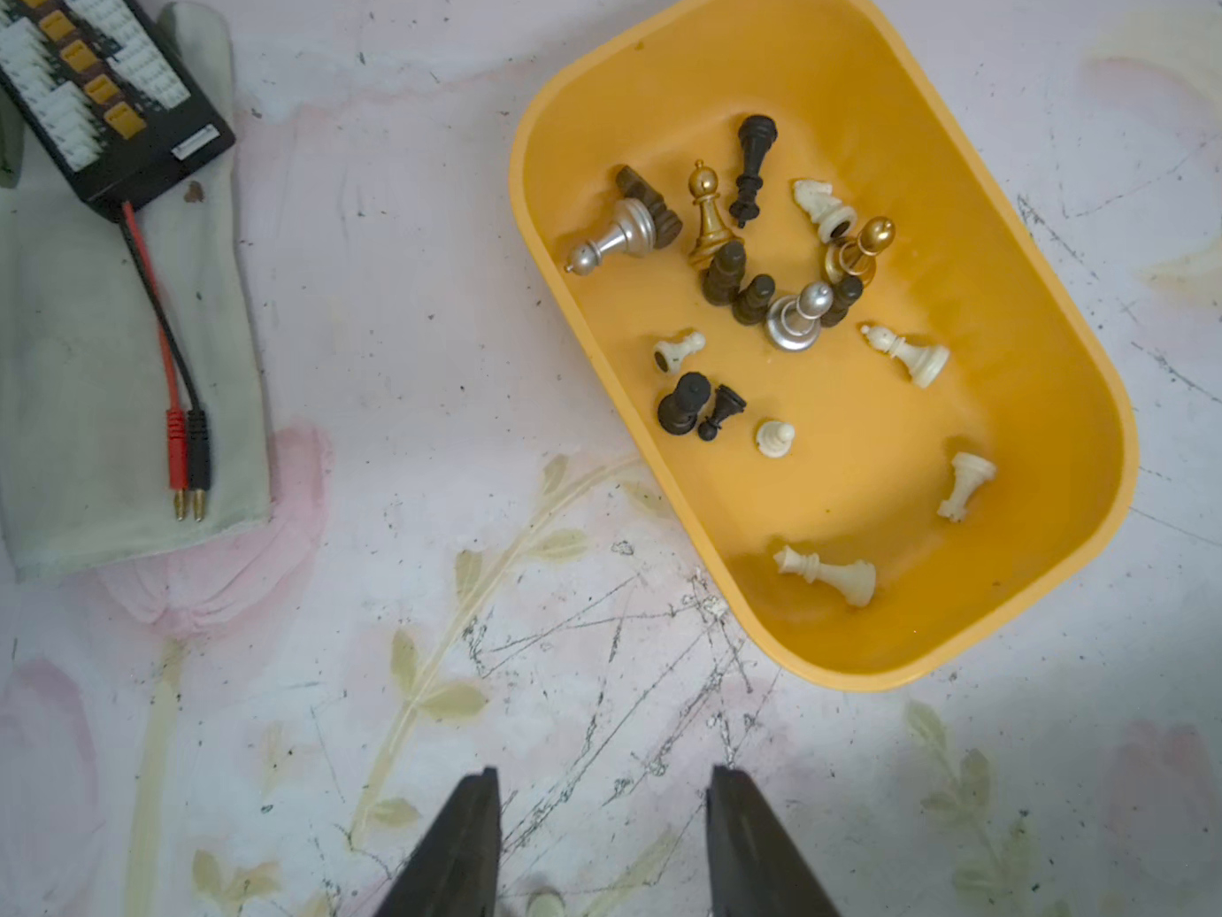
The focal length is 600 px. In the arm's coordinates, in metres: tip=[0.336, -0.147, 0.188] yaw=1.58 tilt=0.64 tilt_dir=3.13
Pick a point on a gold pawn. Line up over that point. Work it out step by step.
Gold pawn: at (849, 258)
Spot straight below the gripper: (599, 662)
Error right in the picture ≈ 0.113 m
Error up in the picture ≈ 0.169 m
Picture right, in the arm's axes = (cos(yaw), sin(yaw)) = (cos(1.58), sin(1.58)) = (-0.009, 1.000)
Picture up, in the arm's axes = (-sin(yaw), cos(yaw)) = (-1.000, -0.009)
Move = error right × picture right + error up × picture up = 0.113 × (-0.009, 1.000) + 0.169 × (-1.000, -0.009) = (-0.170, 0.111) m
Goal = tip + move = (0.336, -0.147) + (-0.170, 0.111) = (0.166, -0.036) m
Length of the move = √((-0.170)² + 0.111²) = 0.203 m
Lined up before the move (within 0.02 m)? 0.203 ≥ 0.02, so no
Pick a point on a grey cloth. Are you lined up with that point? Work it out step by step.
Grey cloth: at (46, 303)
Spot straight below the gripper: (599, 662)
Error right in the picture ≈ -0.239 m
Error up in the picture ≈ 0.144 m
Picture right, in the arm's axes = (cos(yaw), sin(yaw)) = (cos(1.58), sin(1.58)) = (-0.009, 1.000)
Picture up, in the arm's axes = (-sin(yaw), cos(yaw)) = (-1.000, -0.009)
Move = error right × picture right + error up × picture up = -0.239 × (-0.009, 1.000) + 0.144 × (-1.000, -0.009) = (-0.142, -0.240) m
Goal = tip + move = (0.336, -0.147) + (-0.142, -0.240) = (0.194, -0.387) m
Length of the move = √((-0.142)² + (-0.240)²) = 0.279 m
Lined up (within 0.02 m)? 0.279 ≥ 0.02, so no
